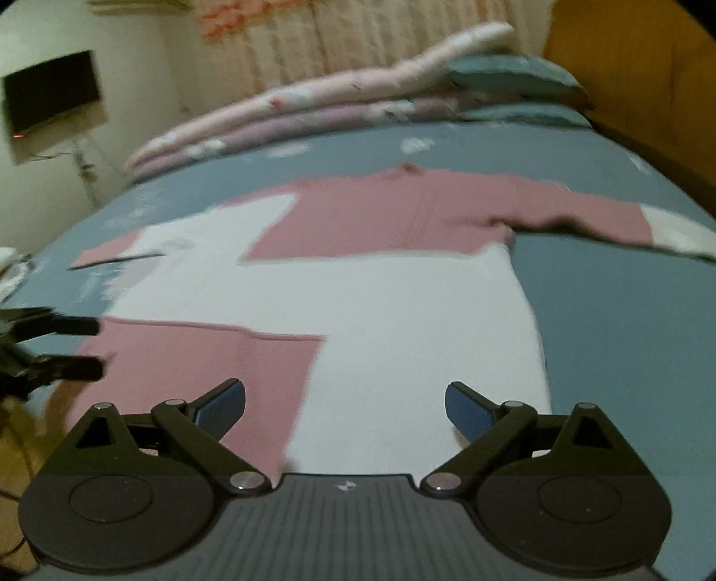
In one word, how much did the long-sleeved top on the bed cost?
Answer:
Unknown
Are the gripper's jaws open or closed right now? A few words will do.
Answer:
The gripper is open.
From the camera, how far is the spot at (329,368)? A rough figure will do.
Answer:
The spot at (329,368) appears at a camera distance of 22cm.
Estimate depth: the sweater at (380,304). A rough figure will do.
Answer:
The estimated depth of the sweater at (380,304) from the camera is 26cm.
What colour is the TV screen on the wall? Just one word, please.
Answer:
Black
